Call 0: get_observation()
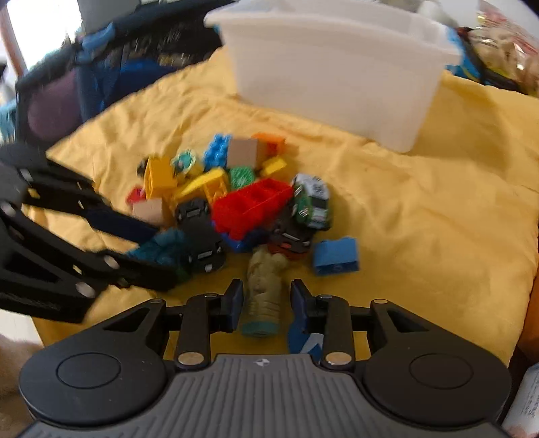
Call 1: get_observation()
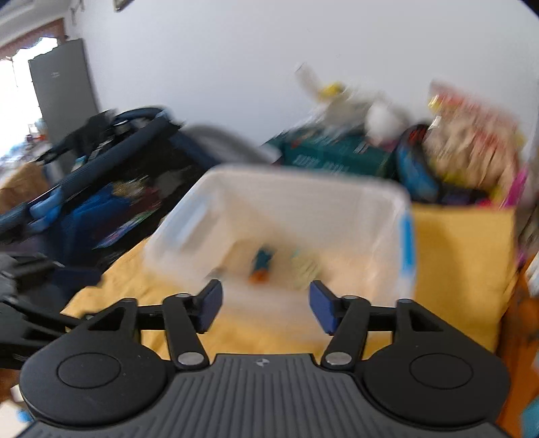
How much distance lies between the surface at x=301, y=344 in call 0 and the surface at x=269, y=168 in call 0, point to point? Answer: Approx. 5.7 inches
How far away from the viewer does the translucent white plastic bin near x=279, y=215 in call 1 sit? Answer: Approx. 14.0 inches
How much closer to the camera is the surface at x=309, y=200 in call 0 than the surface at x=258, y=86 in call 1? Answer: 21.8 inches
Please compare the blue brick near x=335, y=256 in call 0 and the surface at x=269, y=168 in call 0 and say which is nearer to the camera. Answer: The blue brick near x=335, y=256 in call 0
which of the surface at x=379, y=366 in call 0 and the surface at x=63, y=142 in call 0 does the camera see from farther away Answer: The surface at x=63, y=142 in call 0
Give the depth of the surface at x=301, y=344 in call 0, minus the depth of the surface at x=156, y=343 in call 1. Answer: -6.1 inches
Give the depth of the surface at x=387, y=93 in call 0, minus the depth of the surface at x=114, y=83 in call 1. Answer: -43.0 inches
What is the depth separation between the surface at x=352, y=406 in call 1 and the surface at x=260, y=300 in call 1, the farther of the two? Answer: Approx. 6.2 inches
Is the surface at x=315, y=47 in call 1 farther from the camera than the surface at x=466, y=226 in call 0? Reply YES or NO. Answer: YES
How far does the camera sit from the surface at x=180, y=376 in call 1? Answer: Approx. 1.9 inches
